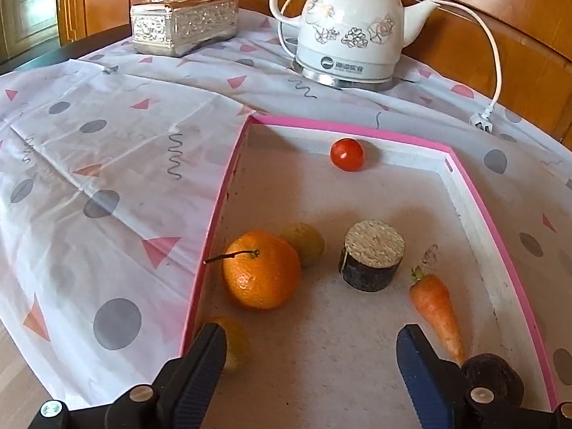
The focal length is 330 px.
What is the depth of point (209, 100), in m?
0.32
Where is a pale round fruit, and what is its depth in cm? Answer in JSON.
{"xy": [302, 237], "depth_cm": 18.4}
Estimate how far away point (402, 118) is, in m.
0.33
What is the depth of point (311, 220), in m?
0.22
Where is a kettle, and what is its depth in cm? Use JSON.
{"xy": [355, 27], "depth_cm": 34.2}
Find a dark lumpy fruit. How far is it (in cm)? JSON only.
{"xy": [489, 372], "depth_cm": 13.4}
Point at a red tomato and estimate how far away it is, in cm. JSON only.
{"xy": [346, 153], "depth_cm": 25.1}
